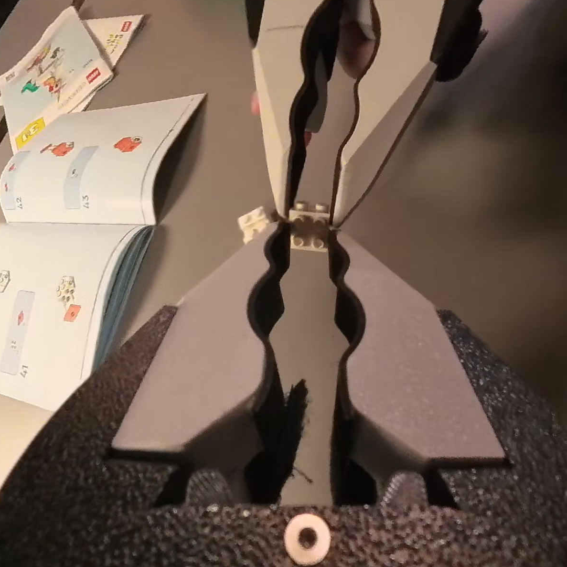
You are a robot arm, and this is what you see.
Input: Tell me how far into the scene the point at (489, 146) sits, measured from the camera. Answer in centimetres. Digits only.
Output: 19.1
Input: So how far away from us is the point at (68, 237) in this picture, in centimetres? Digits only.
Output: 28.2
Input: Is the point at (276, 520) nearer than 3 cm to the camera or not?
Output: No.
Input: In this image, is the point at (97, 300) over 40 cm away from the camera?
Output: No.
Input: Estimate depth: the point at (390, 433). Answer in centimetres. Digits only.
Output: 6.6
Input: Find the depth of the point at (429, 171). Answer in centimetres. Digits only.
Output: 20.0
